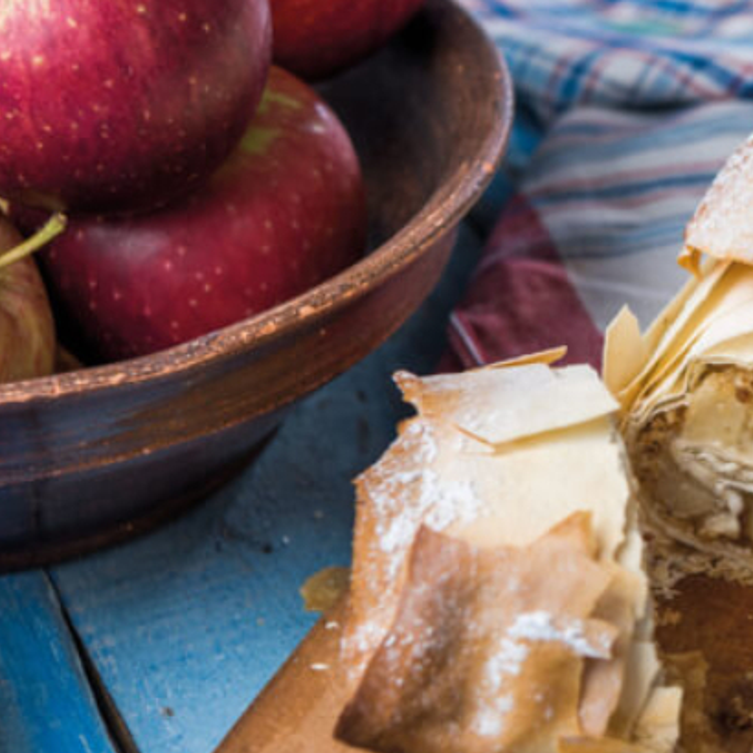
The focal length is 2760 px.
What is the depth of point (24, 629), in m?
0.55
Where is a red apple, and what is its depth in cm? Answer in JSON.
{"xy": [217, 237], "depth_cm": 53.5}
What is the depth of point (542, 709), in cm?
47.3
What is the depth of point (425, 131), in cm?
61.0
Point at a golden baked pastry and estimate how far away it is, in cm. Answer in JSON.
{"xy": [507, 594], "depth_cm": 47.6}
